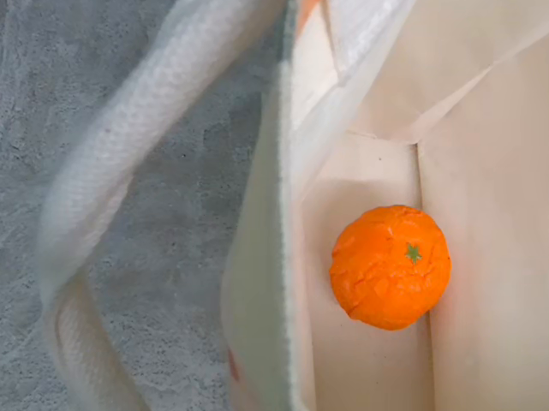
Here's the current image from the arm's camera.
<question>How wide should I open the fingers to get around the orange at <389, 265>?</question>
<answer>0.071 meters.</answer>
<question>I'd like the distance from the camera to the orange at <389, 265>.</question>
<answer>0.322 meters.</answer>
